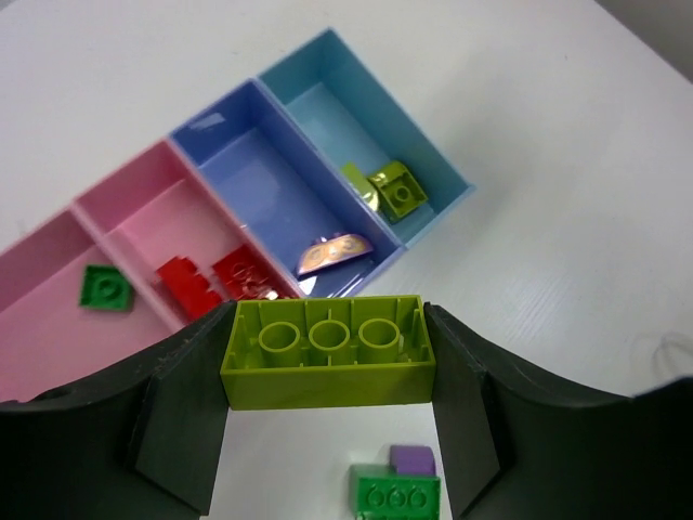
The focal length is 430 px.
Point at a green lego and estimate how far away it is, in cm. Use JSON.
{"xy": [105, 288], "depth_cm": 31.2}
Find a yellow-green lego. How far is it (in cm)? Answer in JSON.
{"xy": [325, 379], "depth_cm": 12.6}
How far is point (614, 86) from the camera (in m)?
0.442
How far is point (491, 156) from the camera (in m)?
0.403
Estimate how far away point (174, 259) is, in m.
0.309
